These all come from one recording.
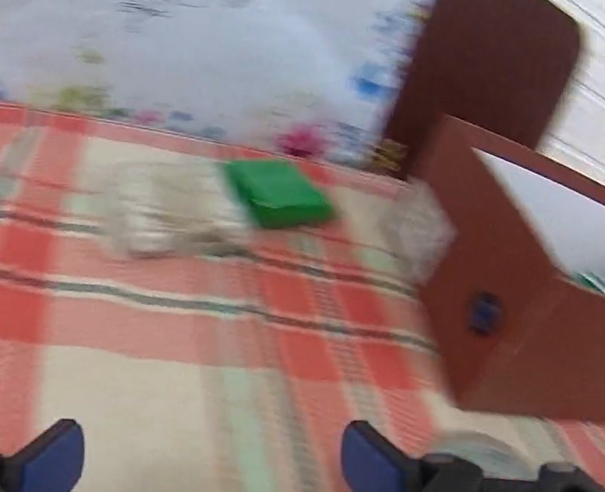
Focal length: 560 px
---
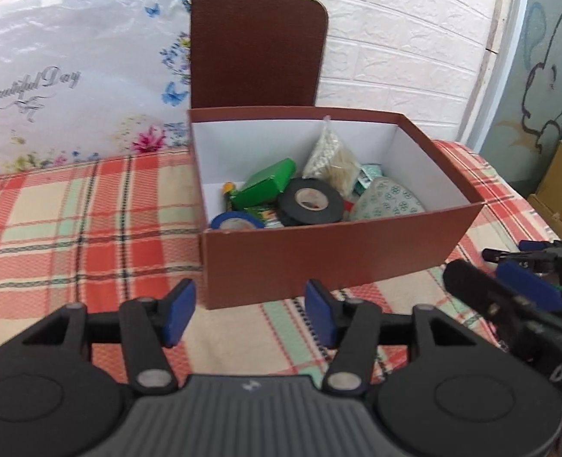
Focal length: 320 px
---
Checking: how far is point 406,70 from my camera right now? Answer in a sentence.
The camera sees point 406,70 at a depth of 21.9 in.

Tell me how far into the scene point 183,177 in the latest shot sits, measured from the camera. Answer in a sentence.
The camera is separated from point 183,177 in the latest shot by 15.7 in.

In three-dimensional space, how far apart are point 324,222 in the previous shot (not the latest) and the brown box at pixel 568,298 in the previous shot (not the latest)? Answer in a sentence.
A string stretched from point 324,222 in the previous shot (not the latest) to the brown box at pixel 568,298 in the previous shot (not the latest) would measure 7.6 in.

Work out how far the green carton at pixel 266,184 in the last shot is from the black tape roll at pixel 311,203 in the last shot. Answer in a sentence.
The green carton at pixel 266,184 in the last shot and the black tape roll at pixel 311,203 in the last shot are 2.2 in apart.

